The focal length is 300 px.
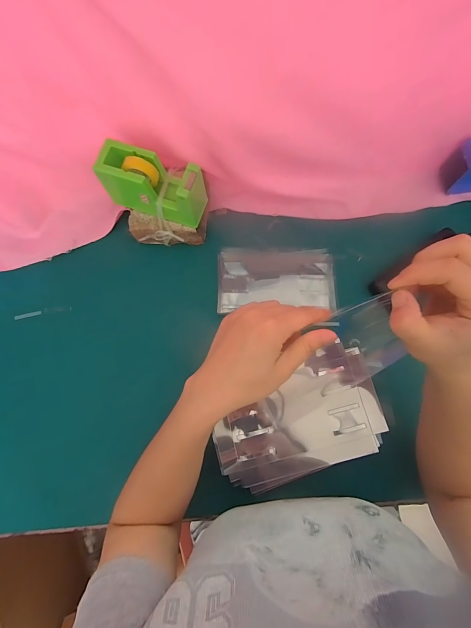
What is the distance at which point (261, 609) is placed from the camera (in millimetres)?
209

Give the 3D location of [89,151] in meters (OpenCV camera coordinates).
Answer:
(-0.203, -0.226, 0.414)

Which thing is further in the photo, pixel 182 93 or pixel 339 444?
pixel 339 444

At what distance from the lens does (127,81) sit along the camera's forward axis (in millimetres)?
338

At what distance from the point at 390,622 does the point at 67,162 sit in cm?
57.8

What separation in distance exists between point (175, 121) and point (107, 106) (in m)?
0.09

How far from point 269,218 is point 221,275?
0.13 meters

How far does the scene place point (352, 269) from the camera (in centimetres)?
47.4

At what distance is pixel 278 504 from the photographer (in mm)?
285

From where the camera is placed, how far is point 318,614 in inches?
8.18

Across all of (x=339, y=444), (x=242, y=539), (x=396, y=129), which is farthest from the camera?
(x=396, y=129)

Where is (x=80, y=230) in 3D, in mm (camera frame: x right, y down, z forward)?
(-247, -134, 475)

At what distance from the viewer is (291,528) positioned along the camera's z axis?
26.1 centimetres

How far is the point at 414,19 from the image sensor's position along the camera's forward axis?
0.34 meters

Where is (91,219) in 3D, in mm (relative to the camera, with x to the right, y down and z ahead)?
(-228, -150, 470)

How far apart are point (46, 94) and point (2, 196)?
0.16 metres

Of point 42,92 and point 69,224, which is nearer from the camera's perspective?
point 42,92

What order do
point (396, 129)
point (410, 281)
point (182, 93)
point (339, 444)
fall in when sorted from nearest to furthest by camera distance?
point (410, 281), point (182, 93), point (339, 444), point (396, 129)

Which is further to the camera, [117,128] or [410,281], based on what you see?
[117,128]

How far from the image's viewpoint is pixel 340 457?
37.4cm

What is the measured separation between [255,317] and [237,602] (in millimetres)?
205

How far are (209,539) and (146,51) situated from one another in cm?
47.8

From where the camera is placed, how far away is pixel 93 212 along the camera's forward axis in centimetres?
46.6
